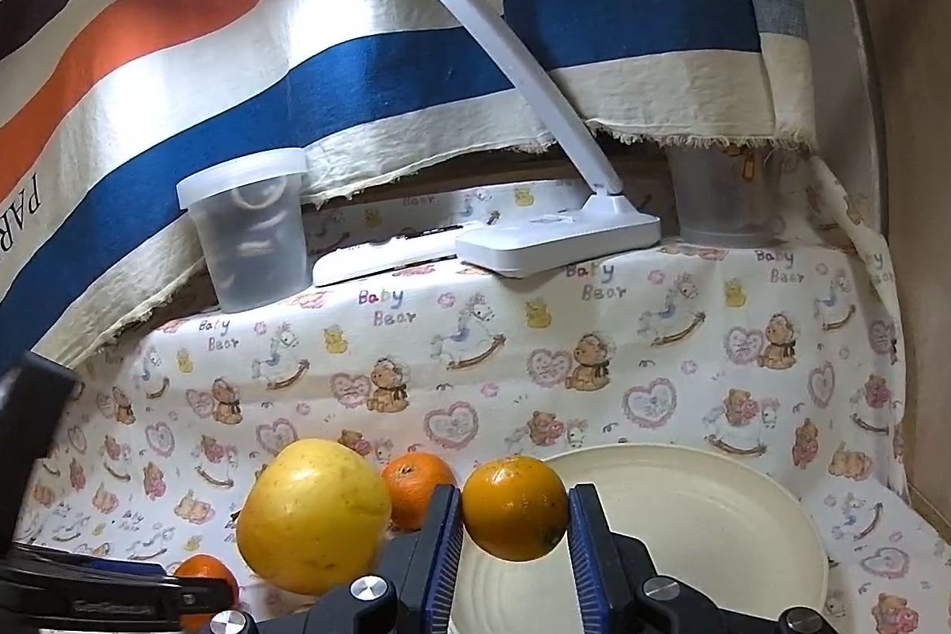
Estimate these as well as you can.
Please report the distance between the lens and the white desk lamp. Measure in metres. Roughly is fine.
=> Approx. 0.28 metres.
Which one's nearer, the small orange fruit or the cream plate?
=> The small orange fruit.
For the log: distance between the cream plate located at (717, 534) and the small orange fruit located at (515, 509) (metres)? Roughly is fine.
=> Approx. 0.18 metres.
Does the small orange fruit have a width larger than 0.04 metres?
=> No.
